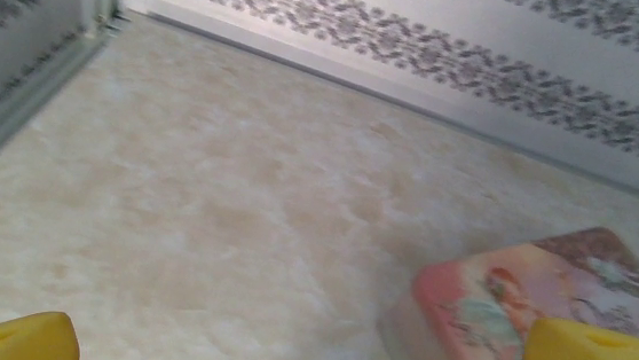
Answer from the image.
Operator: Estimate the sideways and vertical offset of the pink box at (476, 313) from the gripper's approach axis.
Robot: 12.8 centimetres to the right; 16.0 centimetres down
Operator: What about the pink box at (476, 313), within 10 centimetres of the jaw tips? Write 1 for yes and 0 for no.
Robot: 0
